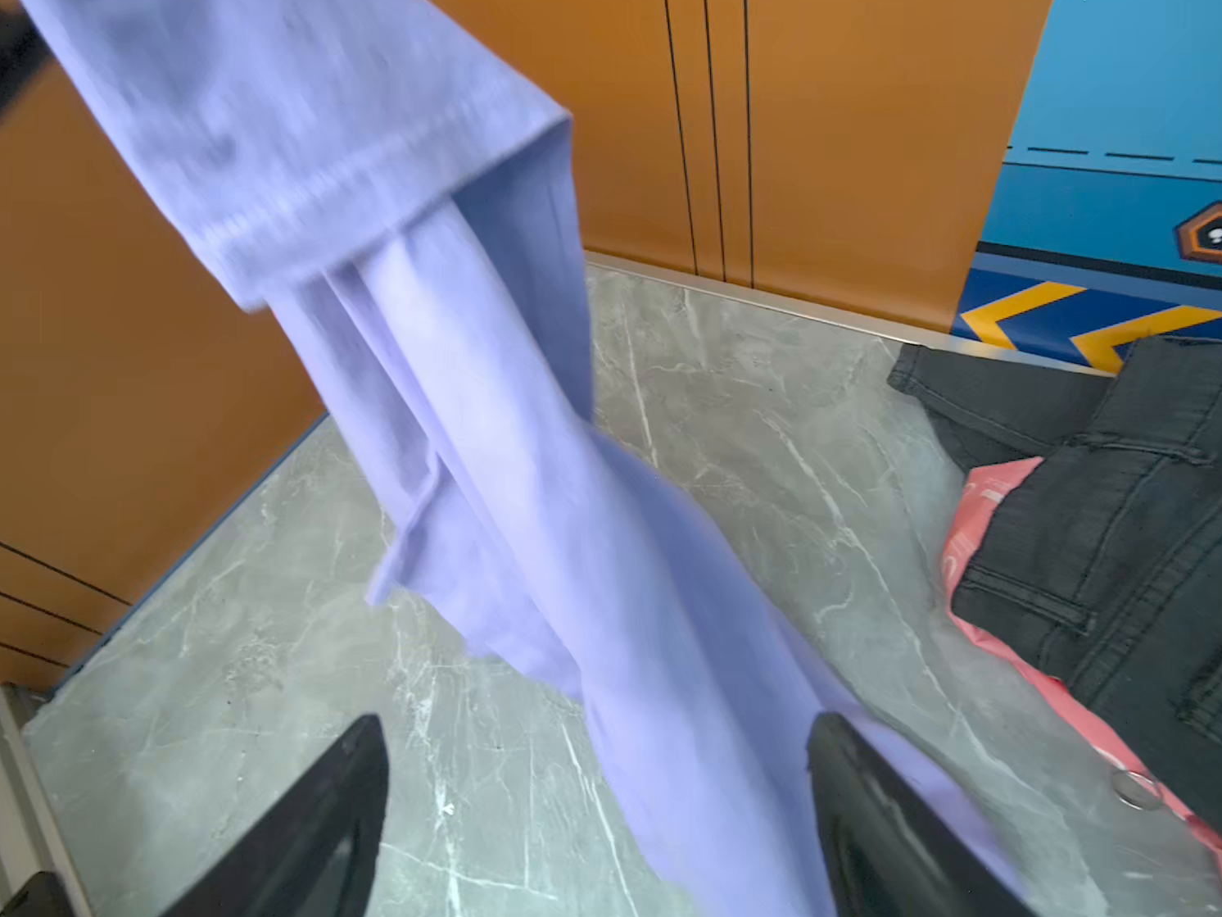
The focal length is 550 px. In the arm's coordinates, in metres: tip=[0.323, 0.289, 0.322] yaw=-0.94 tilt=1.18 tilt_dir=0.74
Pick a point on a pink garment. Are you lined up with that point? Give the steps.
Pink garment: pixel (990, 496)
Spot straight below the gripper: (722, 869)
Offset right in the picture ≈ 0.203 m
Offset up in the picture ≈ 0.174 m
Picture right, in the arm's axes = (cos(yaw), sin(yaw)) = (cos(-0.94), sin(-0.94)) = (0.590, -0.808)
Picture up, in the arm's axes = (-sin(yaw), cos(yaw)) = (0.808, 0.590)
Move = offset right * picture right + offset up * picture up = 0.203 * (0.590, -0.808) + 0.174 * (0.808, 0.590) = (0.260, -0.061) m
Target = tip + move = (0.323, 0.289) + (0.260, -0.061) = (0.583, 0.228) m
Length of the move = sqrt(0.260^2 + (-0.061)^2) = 0.267 m
Lined up (within 0.02 m)? 0.267 >= 0.02, so no
